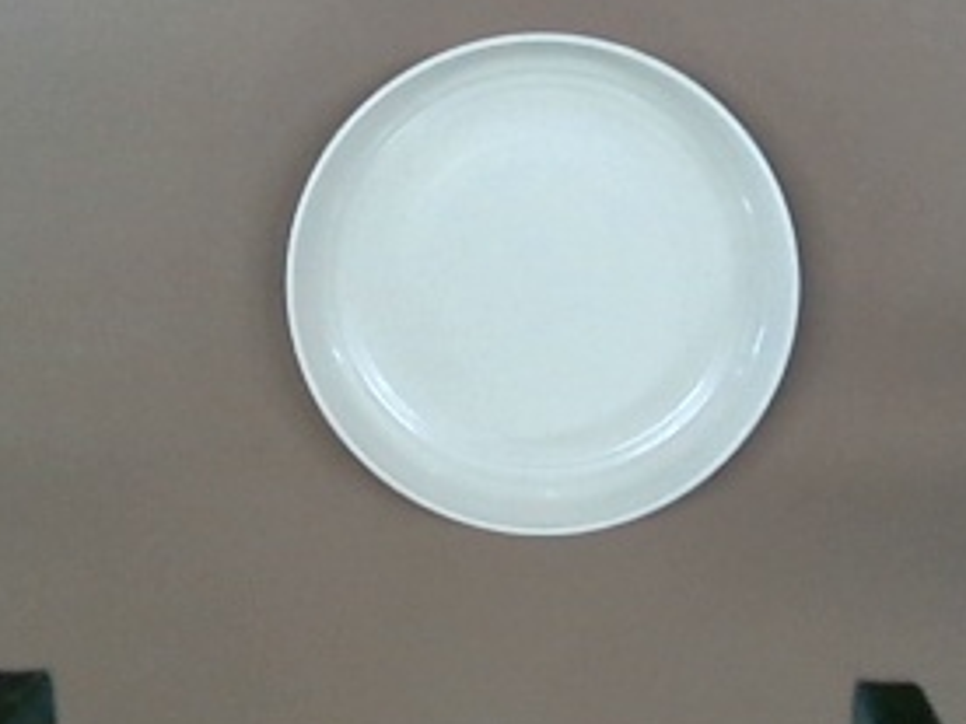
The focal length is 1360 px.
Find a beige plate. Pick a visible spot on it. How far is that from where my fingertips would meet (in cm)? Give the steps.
Where the fingertips would meet: pixel (465, 711), depth ≈ 16.4 cm
Beige plate: pixel (540, 281), depth ≈ 54.2 cm
Forward = object depth - fingertip depth = 54.2 - 16.4 = 37.8 cm
Right of the fingertips ≈ 0.5 cm
Down from the fingertips ≈ -3.5 cm
Distance = sqrt(forward^2 + right^2 + down^2) = sqrt(37.8^2 + 0.5^2 + (-3.5)^2) = 38.0 cm
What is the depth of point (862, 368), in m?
0.549
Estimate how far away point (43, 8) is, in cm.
53.5
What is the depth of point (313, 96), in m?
0.538
